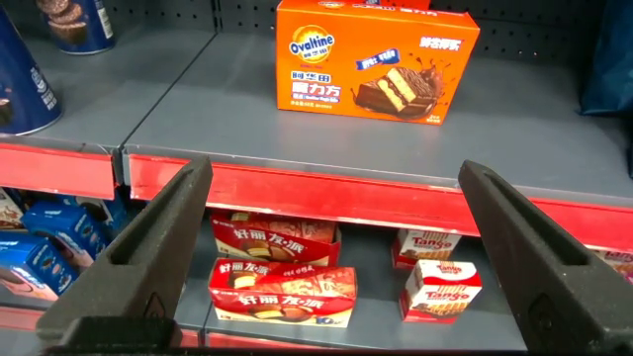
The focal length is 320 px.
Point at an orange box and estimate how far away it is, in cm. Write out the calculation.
Position in the image: (376, 59)
Opposite edges: (277, 50), (463, 70)
Size in pixels = √((463 - 277)² + (70 - 50)²) = 187 px
True size ≈ 17.5 cm
Depth = focal length · true size / size in pixels = 320 · 17.5 / 187 = 29.9 cm
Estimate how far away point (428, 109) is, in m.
0.330
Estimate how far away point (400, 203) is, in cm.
28.4
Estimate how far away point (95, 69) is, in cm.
39.0
